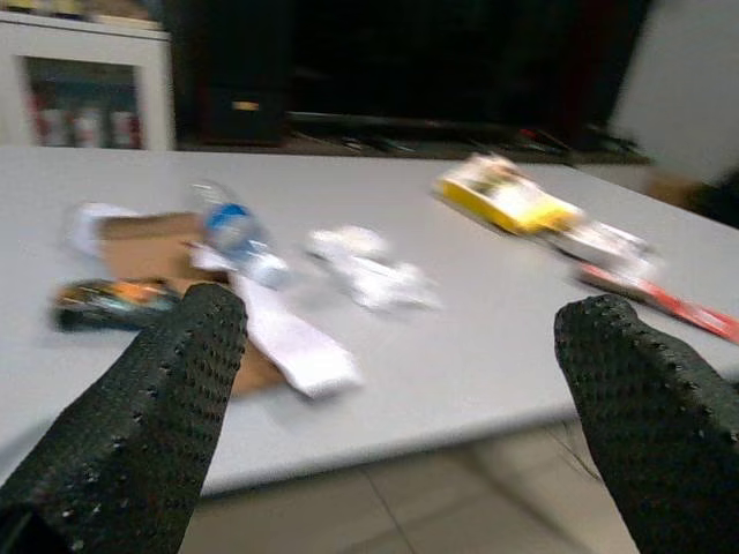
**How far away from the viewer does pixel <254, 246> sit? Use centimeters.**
41.6 cm

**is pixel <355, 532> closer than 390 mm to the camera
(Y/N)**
N

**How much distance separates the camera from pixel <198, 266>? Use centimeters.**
37.8 cm

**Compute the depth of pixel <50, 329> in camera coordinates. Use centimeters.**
32.8 cm

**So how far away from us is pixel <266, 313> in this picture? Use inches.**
14.4 in

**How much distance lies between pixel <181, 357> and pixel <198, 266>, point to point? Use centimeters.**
32.9 cm

